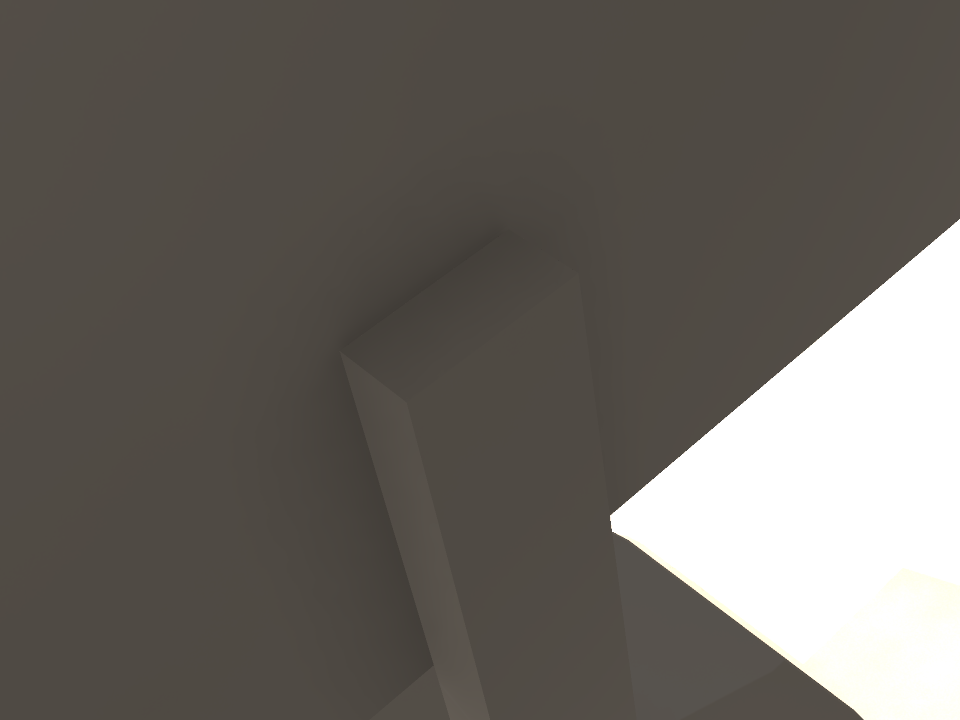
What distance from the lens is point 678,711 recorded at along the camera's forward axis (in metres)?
0.588

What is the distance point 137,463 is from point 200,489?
22 millimetres

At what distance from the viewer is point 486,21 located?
0.345 metres

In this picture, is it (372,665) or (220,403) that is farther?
(372,665)

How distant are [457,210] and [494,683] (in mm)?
147

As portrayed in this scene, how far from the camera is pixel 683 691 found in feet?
1.947

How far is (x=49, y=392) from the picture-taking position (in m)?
0.311

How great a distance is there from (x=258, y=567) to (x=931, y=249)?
0.474 m

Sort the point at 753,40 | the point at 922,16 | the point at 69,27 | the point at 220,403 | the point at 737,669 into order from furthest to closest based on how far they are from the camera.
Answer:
the point at 737,669 > the point at 922,16 > the point at 753,40 > the point at 220,403 > the point at 69,27

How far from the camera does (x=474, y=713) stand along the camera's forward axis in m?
0.458

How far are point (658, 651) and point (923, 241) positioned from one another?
7.47 inches

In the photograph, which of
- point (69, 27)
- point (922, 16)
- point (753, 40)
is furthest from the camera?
point (922, 16)

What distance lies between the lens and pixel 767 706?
58.4cm

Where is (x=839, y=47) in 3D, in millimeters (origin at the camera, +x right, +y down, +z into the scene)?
(106, -92, 451)

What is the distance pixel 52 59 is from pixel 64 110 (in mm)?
11

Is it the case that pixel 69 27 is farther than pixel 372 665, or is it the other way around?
pixel 372 665

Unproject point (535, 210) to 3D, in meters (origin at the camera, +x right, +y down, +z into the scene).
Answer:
(0.014, -0.038, 0.390)

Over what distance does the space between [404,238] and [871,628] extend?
334 mm

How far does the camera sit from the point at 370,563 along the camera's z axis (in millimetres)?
416

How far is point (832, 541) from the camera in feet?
2.111

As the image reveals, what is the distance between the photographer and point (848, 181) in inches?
19.45

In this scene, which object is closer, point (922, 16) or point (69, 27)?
point (69, 27)

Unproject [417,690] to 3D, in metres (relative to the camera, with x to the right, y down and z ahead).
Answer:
(-0.025, 0.132, 0.610)
